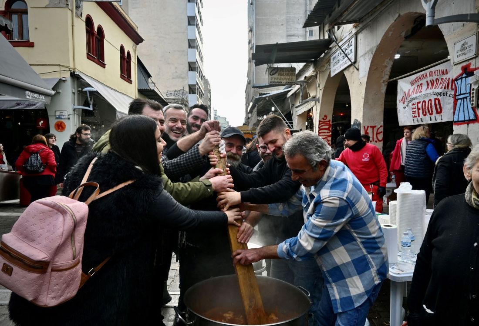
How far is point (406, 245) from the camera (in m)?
2.561
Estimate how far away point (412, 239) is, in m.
2.691
